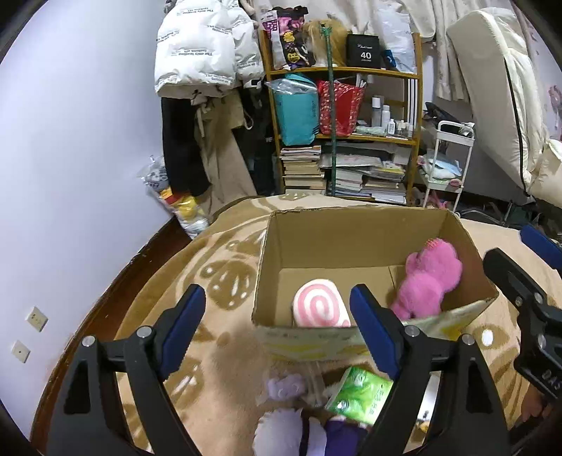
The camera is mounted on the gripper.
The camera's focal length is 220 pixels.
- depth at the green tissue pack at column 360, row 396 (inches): 6
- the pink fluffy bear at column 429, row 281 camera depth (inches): 8
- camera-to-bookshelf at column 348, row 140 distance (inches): 37
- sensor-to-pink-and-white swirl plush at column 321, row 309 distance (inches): 8
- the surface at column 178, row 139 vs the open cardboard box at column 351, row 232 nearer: open cardboard box at column 351, row 232
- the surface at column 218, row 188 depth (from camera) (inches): 41
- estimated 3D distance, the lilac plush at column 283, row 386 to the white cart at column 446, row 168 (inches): 40
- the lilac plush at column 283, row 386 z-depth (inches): 7
